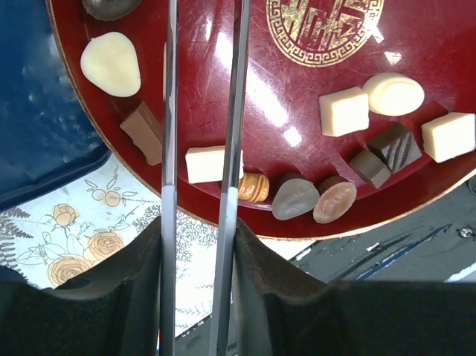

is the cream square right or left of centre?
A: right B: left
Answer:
A
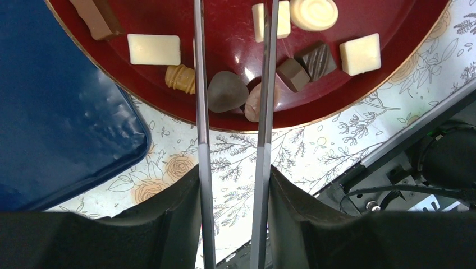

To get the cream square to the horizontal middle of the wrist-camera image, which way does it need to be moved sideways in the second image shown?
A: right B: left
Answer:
A
